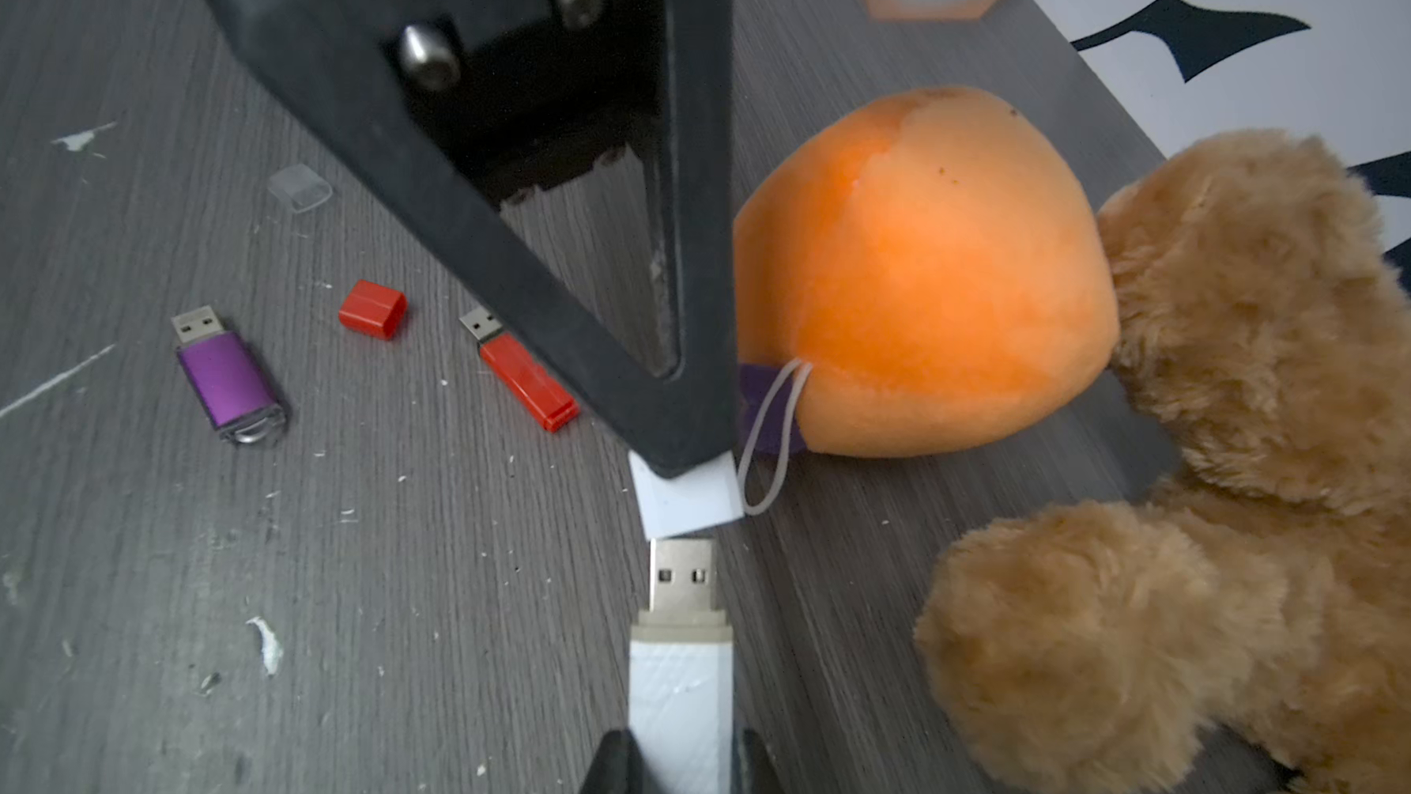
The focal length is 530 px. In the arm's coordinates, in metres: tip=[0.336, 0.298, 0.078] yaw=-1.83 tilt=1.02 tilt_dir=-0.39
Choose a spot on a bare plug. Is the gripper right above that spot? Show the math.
Bare plug: at (683, 577)
Where the gripper would land: (689, 755)
Gap right in the image ≈ -0.005 m
Gap up in the image ≈ 0.024 m
Image right, in the arm's axes = (cos(yaw), sin(yaw)) = (cos(-1.83), sin(-1.83)) = (-0.256, -0.967)
Image up, in the arm's axes = (-sin(yaw), cos(yaw)) = (0.967, -0.256)
Move = gap right × image right + gap up × image up = -0.005 × (-0.256, -0.967) + 0.024 × (0.967, -0.256) = (0.024, -0.001) m
New position = tip + move = (0.336, 0.298) + (0.024, -0.001) = (0.360, 0.297) m
Length of the move = √(0.024² + (-0.001)²) = 0.024 m
Lined up (within 0.02 m)? 0.024 ≥ 0.02, so no
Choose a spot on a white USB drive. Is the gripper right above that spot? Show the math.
White USB drive: at (680, 697)
Where the gripper would land: (689, 755)
Gap right in the image ≈ -0.004 m
Gap up in the image ≈ 0.007 m
Image right, in the arm's axes = (cos(yaw), sin(yaw)) = (cos(-1.83), sin(-1.83)) = (-0.256, -0.967)
Image up, in the arm's axes = (-sin(yaw), cos(yaw)) = (0.967, -0.256)
Move = gap right × image right + gap up × image up = -0.004 × (-0.256, -0.967) + 0.007 × (0.967, -0.256) = (0.008, 0.002) m
New position = tip + move = (0.336, 0.298) + (0.008, 0.002) = (0.344, 0.300) m
Length of the move = √(0.008² + 0.002²) = 0.008 m
Lined up (within 0.02 m)? 0.008 < 0.02, so yes
